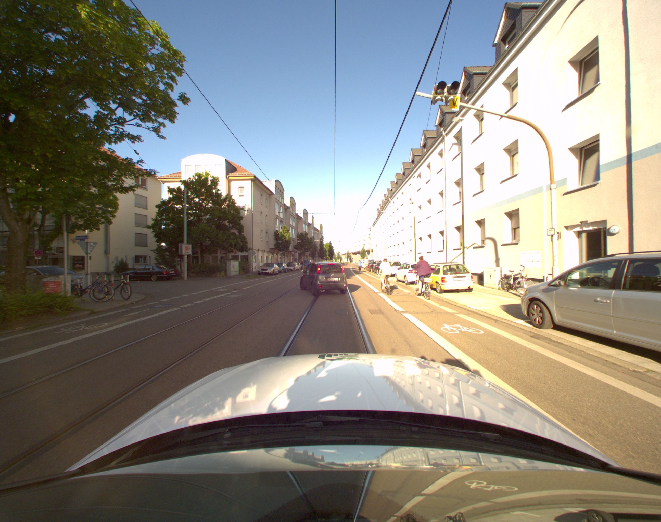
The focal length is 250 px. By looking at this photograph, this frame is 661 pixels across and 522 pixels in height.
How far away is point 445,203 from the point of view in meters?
18.4

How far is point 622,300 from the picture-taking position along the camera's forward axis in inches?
154

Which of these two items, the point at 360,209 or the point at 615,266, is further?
the point at 360,209

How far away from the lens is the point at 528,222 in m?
10.4

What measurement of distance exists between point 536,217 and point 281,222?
4060 centimetres

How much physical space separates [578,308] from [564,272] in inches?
34.8

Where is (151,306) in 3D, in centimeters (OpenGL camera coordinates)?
(-654, -164, -880)

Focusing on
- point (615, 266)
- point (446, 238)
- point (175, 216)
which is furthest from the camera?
point (175, 216)

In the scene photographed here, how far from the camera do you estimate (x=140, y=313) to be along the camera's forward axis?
294 inches

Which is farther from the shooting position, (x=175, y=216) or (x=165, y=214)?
(x=165, y=214)

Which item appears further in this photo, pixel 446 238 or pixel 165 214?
pixel 165 214

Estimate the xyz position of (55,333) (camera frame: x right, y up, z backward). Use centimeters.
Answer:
(-629, -164, -557)

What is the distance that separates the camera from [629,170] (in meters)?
6.83

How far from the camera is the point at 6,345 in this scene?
15.7 feet

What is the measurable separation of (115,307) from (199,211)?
61.6 ft

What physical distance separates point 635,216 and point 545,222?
2.88 metres

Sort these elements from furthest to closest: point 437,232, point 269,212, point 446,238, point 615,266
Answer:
point 269,212 → point 437,232 → point 446,238 → point 615,266

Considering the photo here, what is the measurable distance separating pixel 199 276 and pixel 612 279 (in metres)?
27.7

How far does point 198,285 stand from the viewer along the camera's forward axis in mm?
16387

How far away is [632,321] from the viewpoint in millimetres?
3805

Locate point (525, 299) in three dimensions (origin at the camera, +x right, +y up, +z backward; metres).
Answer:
(4.50, -0.93, -5.84)

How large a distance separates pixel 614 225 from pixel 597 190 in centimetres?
126

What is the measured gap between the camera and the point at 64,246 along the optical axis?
775 cm
